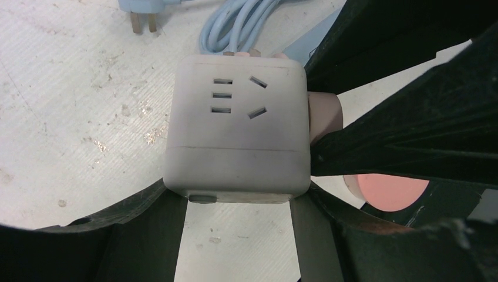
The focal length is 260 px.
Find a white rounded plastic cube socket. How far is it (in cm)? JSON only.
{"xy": [237, 157], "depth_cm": 9.3}
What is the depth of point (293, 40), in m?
0.265
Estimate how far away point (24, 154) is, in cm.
21.6
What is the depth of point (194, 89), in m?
0.100
